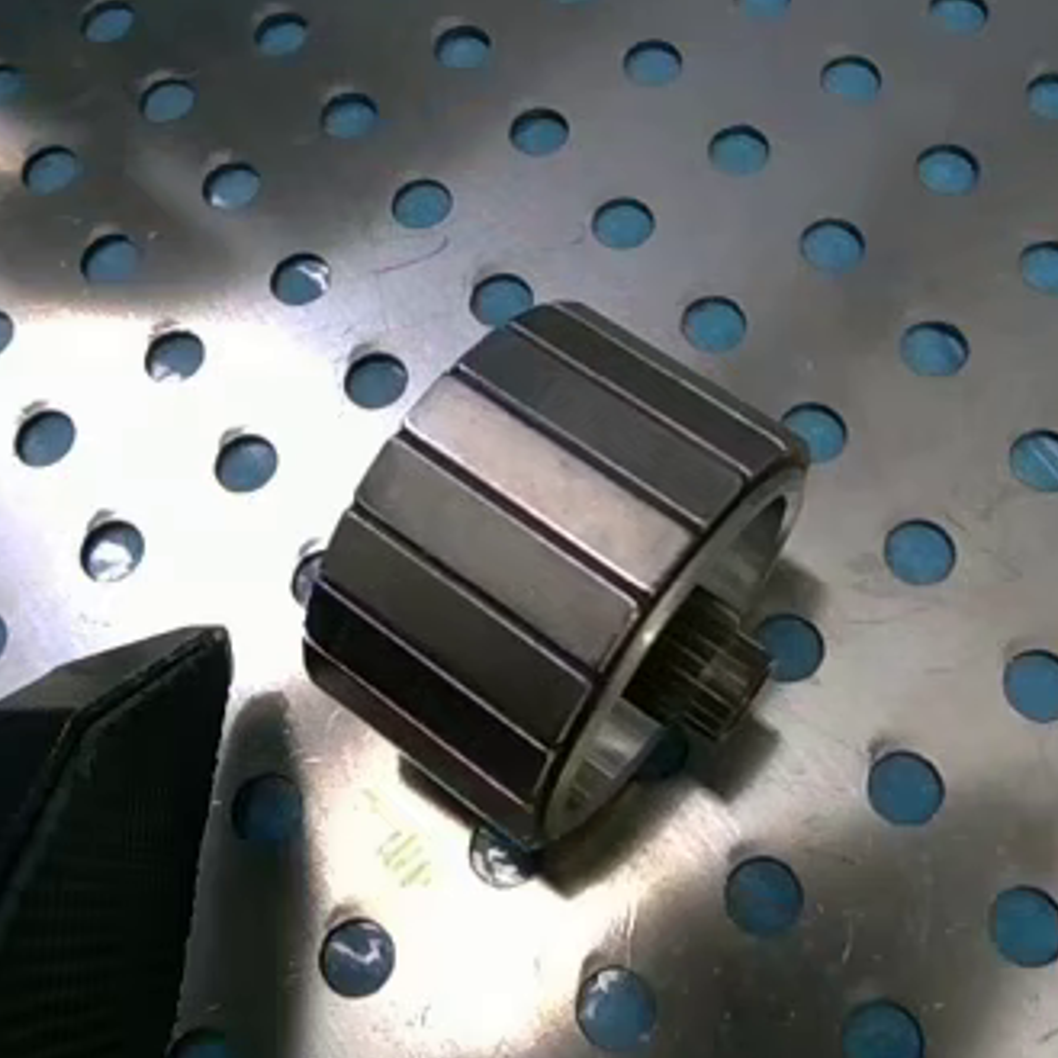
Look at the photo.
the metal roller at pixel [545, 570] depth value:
8 centimeters
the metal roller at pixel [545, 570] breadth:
3 centimeters
